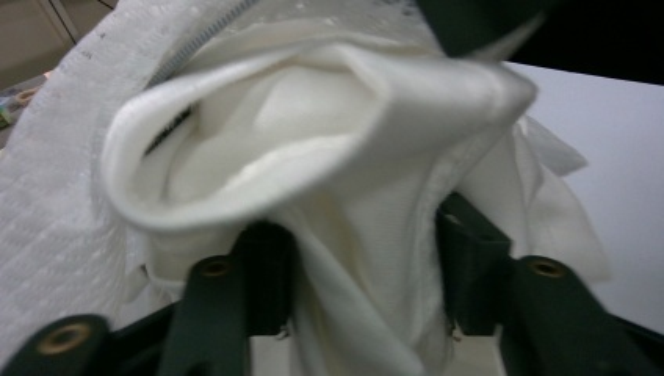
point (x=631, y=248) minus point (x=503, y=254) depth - 14 cm
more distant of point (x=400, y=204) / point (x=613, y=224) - point (x=613, y=224)
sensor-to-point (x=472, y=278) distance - 7 cm
